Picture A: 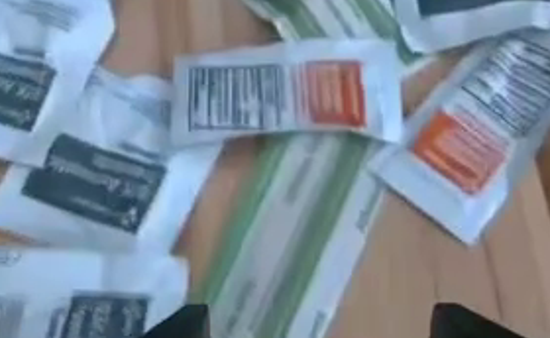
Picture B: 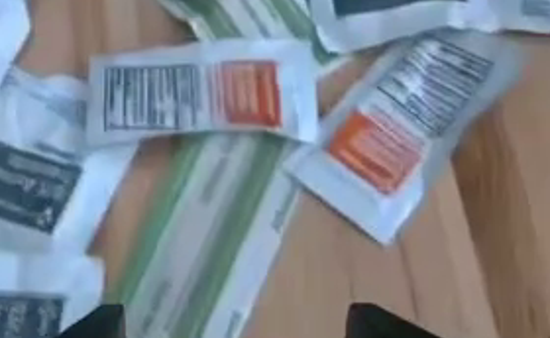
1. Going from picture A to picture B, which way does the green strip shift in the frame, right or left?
left
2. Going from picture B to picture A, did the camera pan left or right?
left
